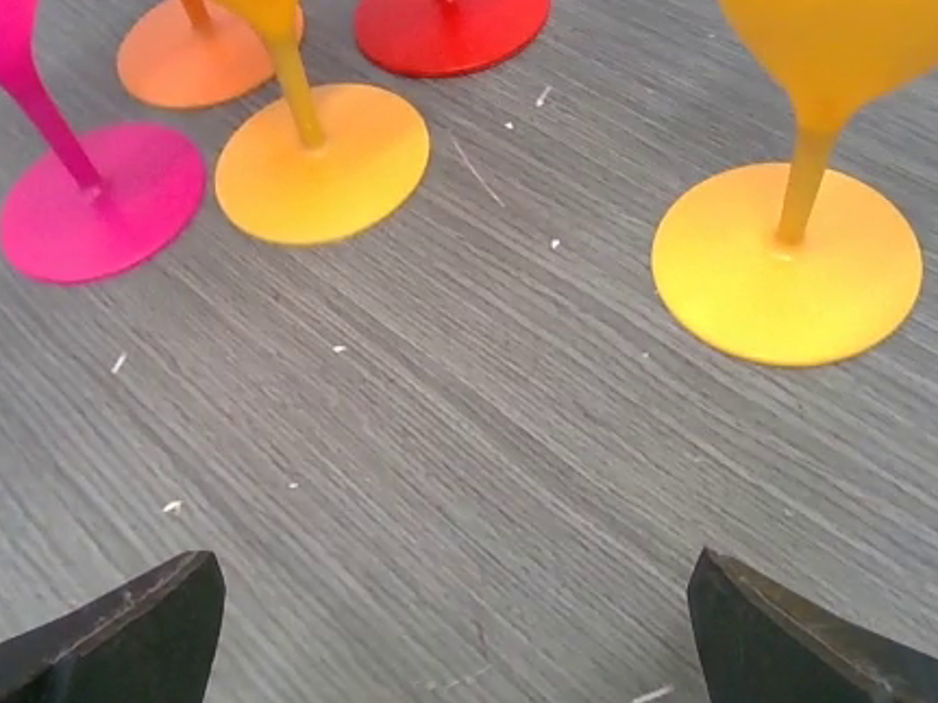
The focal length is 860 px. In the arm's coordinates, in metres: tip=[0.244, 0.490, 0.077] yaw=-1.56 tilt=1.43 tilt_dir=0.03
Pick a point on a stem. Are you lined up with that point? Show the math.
Stem: at (286, 53)
Where the gripper would land if lowered straight down: (488, 681)
Gap right in the image ~ -0.051 m
Gap up in the image ~ 0.172 m
Image right, in the arm's axes = (cos(yaw), sin(yaw)) = (cos(-1.56), sin(-1.56)) = (0.011, -1.000)
Image up, in the arm's axes = (-sin(yaw), cos(yaw)) = (1.000, 0.011)
Move = gap right * image right + gap up * image up = -0.051 * (0.011, -1.000) + 0.172 * (1.000, 0.011) = (0.171, 0.053) m
Goal = tip + move = (0.244, 0.490) + (0.171, 0.053) = (0.415, 0.543) m
Distance to move = sqrt(0.171**2 + 0.053**2) = 0.179 m
Lined up (within 0.02 m)? 0.179 >= 0.02, so no
